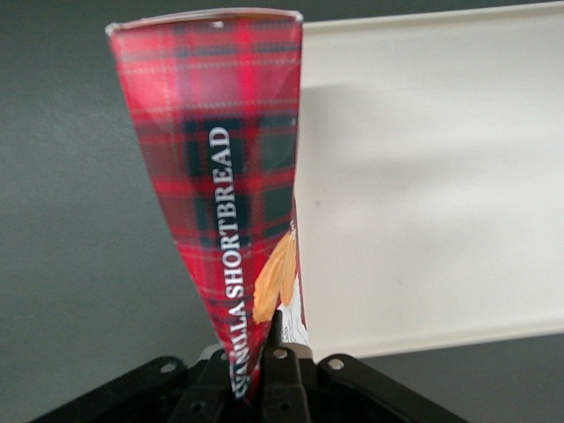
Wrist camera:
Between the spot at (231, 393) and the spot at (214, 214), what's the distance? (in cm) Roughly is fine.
approx. 5 cm
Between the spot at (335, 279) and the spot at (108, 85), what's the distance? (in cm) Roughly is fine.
approx. 23 cm
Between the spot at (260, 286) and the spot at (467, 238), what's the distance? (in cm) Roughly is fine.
approx. 25 cm
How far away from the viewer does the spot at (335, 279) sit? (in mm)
approx. 286 mm
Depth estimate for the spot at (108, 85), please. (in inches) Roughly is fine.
approx. 10 in
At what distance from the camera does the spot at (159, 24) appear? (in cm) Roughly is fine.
approx. 7 cm
